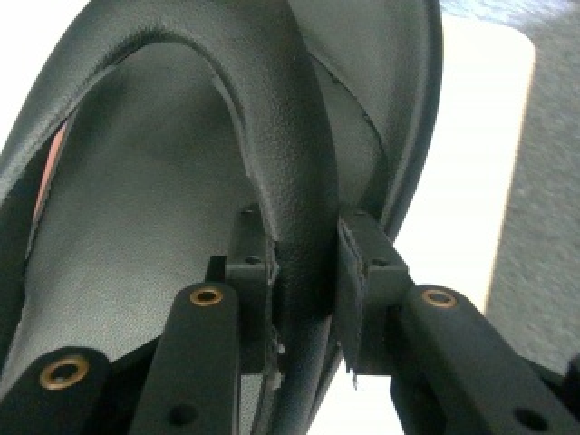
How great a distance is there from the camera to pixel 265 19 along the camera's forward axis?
3.48 inches

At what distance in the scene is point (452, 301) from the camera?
0.073 m

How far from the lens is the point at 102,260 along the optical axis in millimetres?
156

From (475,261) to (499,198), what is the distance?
5.9cm

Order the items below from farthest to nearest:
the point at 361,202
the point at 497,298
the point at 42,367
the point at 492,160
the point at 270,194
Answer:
the point at 497,298, the point at 492,160, the point at 361,202, the point at 270,194, the point at 42,367

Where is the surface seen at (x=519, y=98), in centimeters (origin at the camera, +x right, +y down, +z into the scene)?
(20.2, -10.5, 36.3)

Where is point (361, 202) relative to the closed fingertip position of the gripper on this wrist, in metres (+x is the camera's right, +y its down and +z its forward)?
(0.025, -0.012, 0.030)

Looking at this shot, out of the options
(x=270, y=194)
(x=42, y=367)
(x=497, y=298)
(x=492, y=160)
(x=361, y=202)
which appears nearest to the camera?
(x=42, y=367)

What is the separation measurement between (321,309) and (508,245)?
3.233 ft

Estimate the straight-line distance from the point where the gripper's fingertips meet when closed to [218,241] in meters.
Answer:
0.047

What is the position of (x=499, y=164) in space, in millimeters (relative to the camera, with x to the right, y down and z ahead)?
(180, -46, 353)

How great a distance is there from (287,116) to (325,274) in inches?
1.52

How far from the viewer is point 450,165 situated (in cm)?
34.0

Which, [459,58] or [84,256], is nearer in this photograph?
[84,256]

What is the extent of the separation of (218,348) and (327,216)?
0.045m

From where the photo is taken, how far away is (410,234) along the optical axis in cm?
33.0

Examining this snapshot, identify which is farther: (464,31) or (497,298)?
(497,298)

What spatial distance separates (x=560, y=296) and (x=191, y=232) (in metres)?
1.028

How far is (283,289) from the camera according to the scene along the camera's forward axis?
0.093 metres

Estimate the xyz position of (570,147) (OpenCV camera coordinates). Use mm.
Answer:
(662, -166, 981)

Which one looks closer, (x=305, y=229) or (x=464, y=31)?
(x=305, y=229)

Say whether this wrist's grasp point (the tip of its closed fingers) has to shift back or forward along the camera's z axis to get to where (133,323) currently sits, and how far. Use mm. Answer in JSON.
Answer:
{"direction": "forward", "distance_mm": 36}

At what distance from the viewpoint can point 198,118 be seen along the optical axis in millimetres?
157

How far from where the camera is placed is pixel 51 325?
15.7 cm

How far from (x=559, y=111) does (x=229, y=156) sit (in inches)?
43.29

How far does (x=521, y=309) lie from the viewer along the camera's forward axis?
3.041ft

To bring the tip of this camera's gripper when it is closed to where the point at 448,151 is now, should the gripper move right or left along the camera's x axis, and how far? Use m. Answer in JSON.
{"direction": "right", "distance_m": 0.132}
